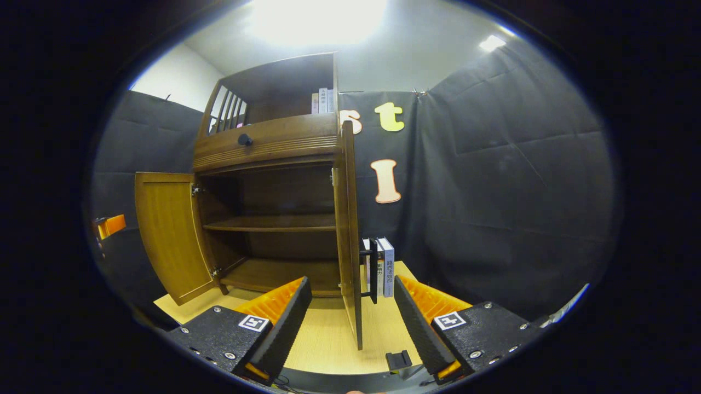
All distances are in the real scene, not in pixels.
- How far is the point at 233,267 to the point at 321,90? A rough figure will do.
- 105 cm
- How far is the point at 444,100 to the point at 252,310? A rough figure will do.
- 125 cm
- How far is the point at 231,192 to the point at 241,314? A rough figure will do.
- 81 cm
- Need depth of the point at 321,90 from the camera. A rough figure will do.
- 69 cm
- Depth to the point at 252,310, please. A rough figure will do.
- 8 cm
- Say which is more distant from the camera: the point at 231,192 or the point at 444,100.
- The point at 444,100
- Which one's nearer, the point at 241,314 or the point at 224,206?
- The point at 241,314
